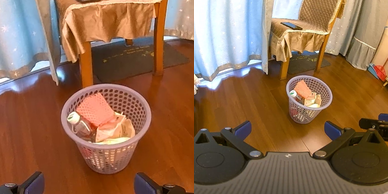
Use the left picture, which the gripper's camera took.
Q: Who is nearer to the camera, the dark mat located at (x=139, y=58) or the surface at (x=99, y=147)?
A: The surface at (x=99, y=147)
Q: From where this photo was taken, how far away is the lilac perforated waste basket located at (x=143, y=109) in m?
A: Around 0.541 metres
Q: Is distance camera to the wooden chair located at (x=117, y=4) smaller than 0.42 metres? (yes/no)
A: No
Q: Checking: how far is the surface at (x=34, y=114) from my camera right now in m?
A: Around 0.792 metres
Q: Who is nearer to the camera, the surface at (x=103, y=141) or the surface at (x=156, y=99)?
A: The surface at (x=103, y=141)
Q: Distance of the surface at (x=108, y=31) from camera < 1 metre? (yes/no)
A: Yes
